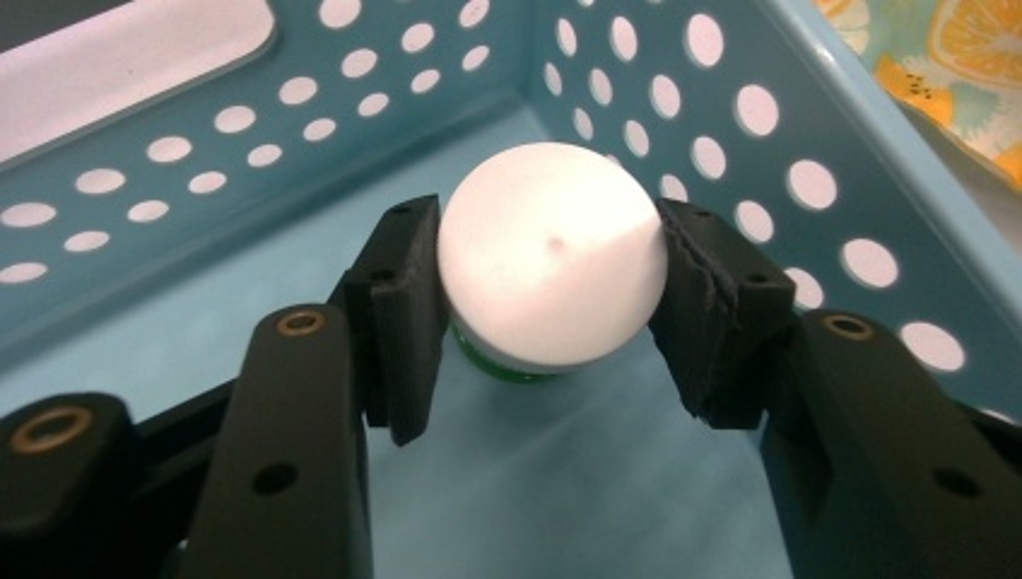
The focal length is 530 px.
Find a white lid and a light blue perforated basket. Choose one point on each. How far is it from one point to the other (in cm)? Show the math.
White lid: at (550, 237), depth ~ 8.4 cm
Light blue perforated basket: at (203, 206), depth ~ 13.1 cm
Difference in the image plane ~ 8.5 cm
Depth difference = 13.1 - 8.4 = 4.7 cm
Straight-line distance = sqrt(difference in the image plane**2 + depth difference**2) = sqrt(8.5**2 + 4.7**2) = 9.7 cm
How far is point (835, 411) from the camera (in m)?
0.059
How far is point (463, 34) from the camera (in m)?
0.127
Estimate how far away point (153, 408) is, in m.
0.131
